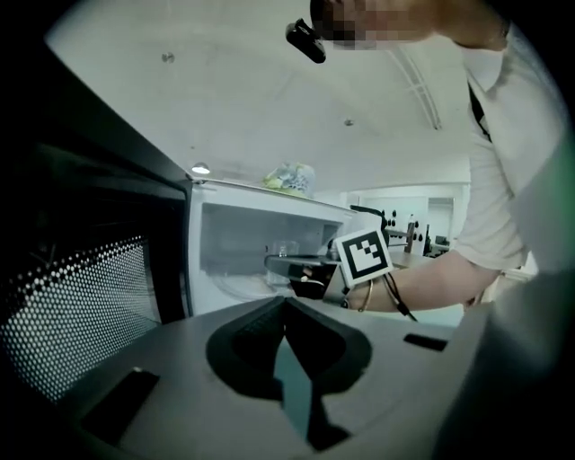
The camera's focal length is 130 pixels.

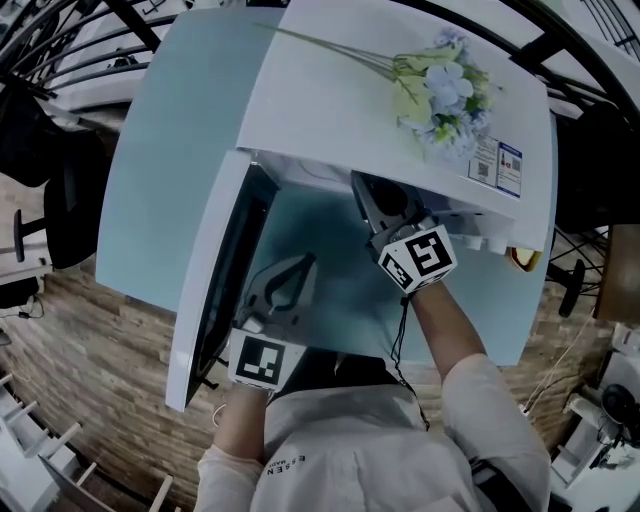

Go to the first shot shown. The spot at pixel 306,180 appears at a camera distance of 25 cm.
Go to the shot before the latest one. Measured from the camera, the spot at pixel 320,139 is 345 cm away.
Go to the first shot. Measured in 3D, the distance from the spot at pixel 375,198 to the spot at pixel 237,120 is 528 cm.
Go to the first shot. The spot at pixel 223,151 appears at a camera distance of 402 cm.
